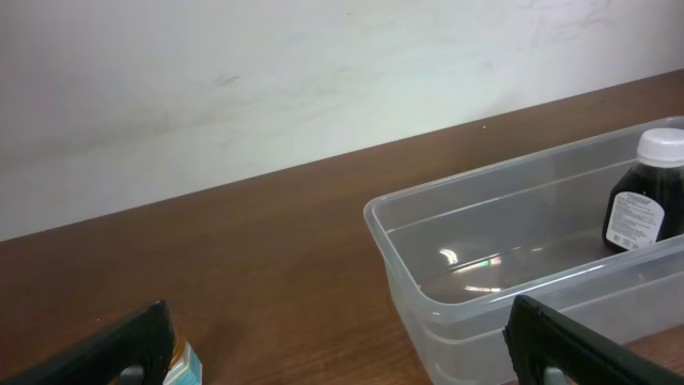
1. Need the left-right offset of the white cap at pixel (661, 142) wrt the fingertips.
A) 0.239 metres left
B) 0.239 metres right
B
